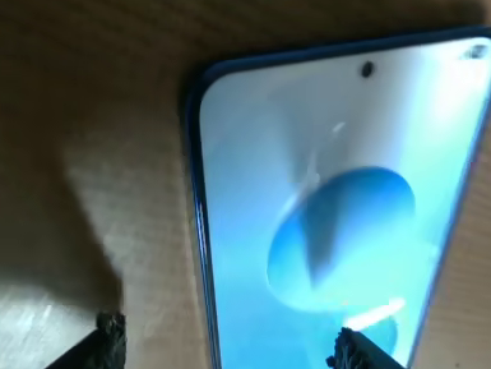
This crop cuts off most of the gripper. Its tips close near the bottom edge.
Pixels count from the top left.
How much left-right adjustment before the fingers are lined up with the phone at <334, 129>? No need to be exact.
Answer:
Right 2 cm
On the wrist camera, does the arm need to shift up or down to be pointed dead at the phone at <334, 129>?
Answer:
Up
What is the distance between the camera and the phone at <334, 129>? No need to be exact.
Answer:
About 9 cm
